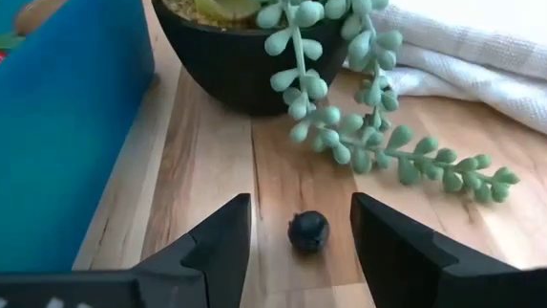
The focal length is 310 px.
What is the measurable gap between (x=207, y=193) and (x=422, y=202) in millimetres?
90

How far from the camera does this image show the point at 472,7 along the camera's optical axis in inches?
6.47

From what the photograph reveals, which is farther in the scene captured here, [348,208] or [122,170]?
[122,170]

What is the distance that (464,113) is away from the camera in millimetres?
161

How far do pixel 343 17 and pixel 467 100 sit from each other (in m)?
0.095

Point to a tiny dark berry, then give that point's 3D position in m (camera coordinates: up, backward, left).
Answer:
(308, 230), at (-0.027, -0.107, -0.012)

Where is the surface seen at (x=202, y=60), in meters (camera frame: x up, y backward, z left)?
(0.041, -0.137, 0.032)

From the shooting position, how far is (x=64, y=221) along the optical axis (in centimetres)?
10.7

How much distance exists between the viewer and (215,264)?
63 mm

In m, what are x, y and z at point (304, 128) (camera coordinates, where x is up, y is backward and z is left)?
(0.010, -0.126, -0.013)

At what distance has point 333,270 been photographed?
10.9 centimetres

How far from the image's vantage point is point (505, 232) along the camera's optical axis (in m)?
0.114

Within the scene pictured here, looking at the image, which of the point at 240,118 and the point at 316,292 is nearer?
the point at 316,292

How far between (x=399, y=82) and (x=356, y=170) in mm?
63

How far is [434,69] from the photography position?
16.1 centimetres

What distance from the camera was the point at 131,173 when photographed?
0.145 meters

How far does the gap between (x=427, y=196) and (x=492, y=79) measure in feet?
0.238

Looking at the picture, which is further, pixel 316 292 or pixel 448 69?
pixel 448 69
